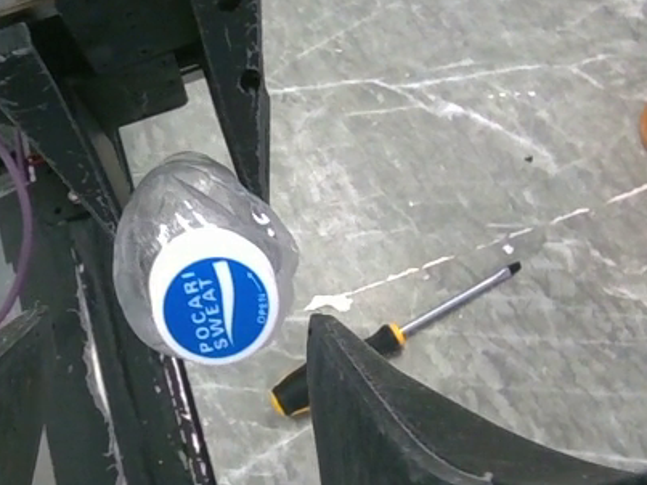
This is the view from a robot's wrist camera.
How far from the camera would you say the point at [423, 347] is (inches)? approximately 20.4 in
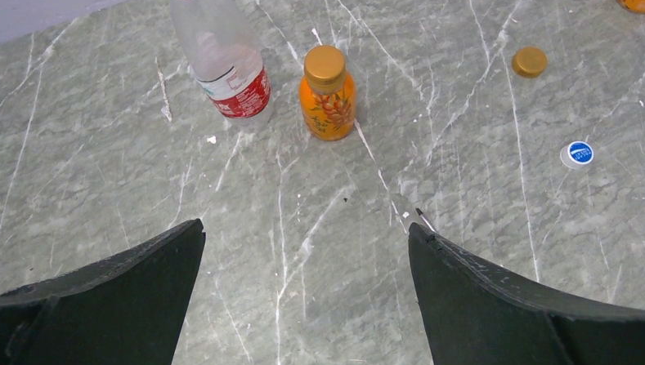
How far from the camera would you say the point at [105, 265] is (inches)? approximately 3.7 in
